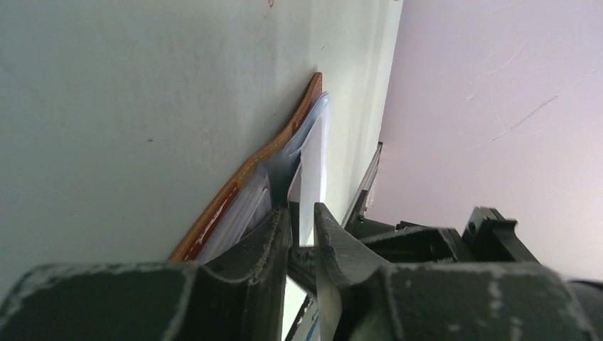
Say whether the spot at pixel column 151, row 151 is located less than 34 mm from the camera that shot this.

no

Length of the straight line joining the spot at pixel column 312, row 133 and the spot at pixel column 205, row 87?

~88 mm

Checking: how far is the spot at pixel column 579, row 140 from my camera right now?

~580 mm

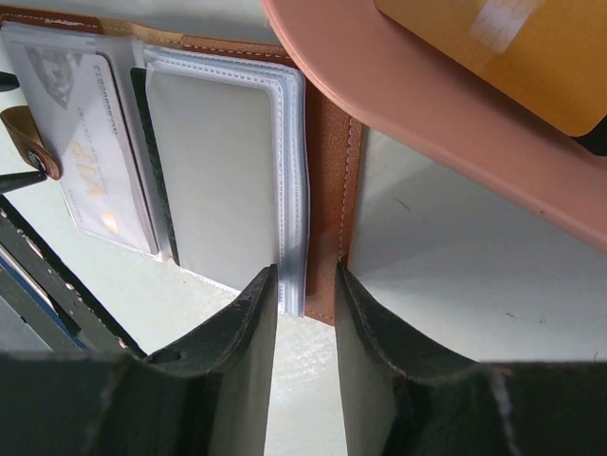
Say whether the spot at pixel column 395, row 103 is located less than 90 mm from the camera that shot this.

yes

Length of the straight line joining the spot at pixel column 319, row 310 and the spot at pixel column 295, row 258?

~33 mm

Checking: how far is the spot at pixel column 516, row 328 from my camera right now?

~129 mm

